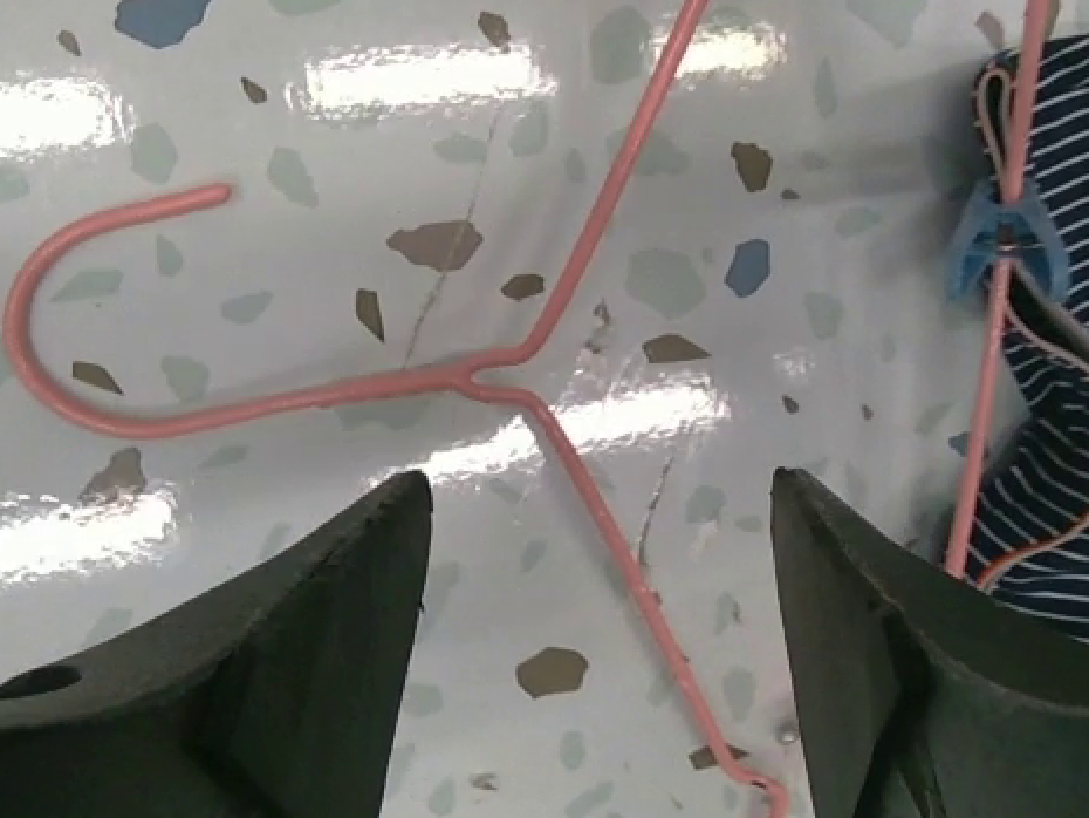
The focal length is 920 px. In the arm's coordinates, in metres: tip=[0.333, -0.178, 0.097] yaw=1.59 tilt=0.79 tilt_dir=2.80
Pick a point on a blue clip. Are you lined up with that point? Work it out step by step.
Blue clip: at (996, 230)
Spot straight below the gripper: (505, 396)
Gap right in the picture ≈ 0.114 m
Gap up in the picture ≈ 0.041 m
Picture right, in the arm's axes = (cos(yaw), sin(yaw)) = (cos(1.59), sin(1.59)) = (-0.019, 1.000)
Picture up, in the arm's axes = (-sin(yaw), cos(yaw)) = (-1.000, -0.019)
Move = gap right · picture right + gap up · picture up = 0.114 · (-0.019, 1.000) + 0.041 · (-1.000, -0.019) = (-0.043, 0.113) m
Target = tip + move = (0.333, -0.178) + (-0.043, 0.113) = (0.290, -0.065) m
Length of the move = √((-0.043)² + 0.113²) = 0.121 m
Lined up (within 0.02 m)? 0.121 ≥ 0.02, so no
